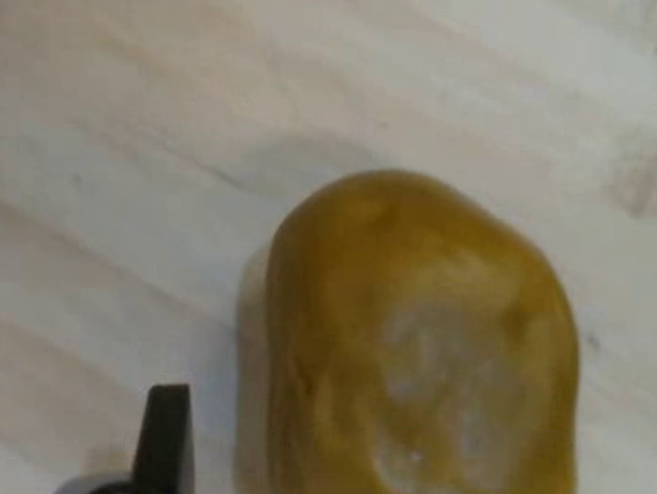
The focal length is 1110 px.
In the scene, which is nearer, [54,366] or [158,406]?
[158,406]

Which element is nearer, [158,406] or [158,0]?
[158,406]

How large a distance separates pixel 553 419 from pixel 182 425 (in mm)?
82

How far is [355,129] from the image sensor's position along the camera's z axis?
10.72 inches

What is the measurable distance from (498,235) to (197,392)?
0.077 m

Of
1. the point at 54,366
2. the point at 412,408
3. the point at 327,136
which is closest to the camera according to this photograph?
the point at 412,408

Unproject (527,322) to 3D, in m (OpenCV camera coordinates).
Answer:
(0.037, 0.014, 0.213)

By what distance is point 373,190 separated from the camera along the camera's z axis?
0.228 metres

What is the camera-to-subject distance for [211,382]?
9.87 inches

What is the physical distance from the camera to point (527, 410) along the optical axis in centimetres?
20.7

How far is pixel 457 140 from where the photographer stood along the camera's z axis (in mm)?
274

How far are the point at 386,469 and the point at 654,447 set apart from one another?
0.275 ft

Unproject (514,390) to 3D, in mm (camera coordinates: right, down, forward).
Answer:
(34, 26, 207)

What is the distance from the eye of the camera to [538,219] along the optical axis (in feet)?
0.888

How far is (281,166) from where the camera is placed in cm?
26.7

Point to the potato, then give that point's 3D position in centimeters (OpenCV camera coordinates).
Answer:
[423,379], at (1.7, 2.4, 20.5)

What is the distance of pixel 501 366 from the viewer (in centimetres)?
20.8

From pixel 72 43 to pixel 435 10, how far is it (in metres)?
0.092
